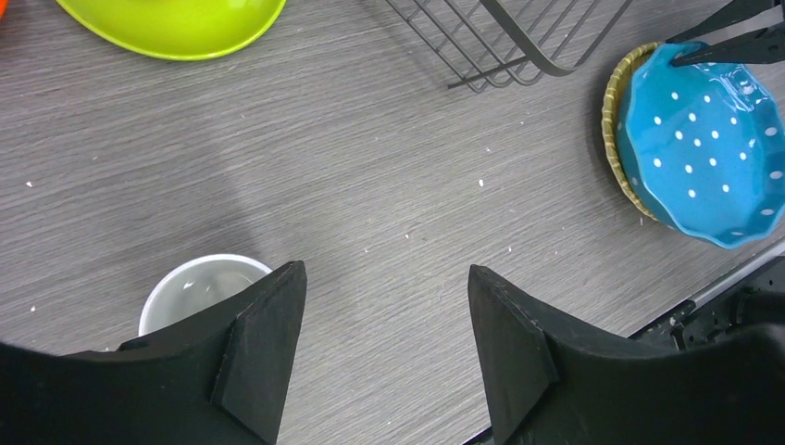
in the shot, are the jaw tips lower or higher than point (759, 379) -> Higher
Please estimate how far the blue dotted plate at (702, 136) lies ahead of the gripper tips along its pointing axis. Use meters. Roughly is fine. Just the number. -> 0.23
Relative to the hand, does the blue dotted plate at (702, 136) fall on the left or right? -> right
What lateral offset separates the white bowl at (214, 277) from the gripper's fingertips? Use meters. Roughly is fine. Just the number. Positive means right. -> -0.09
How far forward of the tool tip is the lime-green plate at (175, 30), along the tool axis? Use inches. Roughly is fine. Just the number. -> 7
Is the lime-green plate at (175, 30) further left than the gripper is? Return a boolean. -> True
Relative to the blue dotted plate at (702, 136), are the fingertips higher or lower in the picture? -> Lower
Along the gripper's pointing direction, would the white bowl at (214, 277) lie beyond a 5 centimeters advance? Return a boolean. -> False
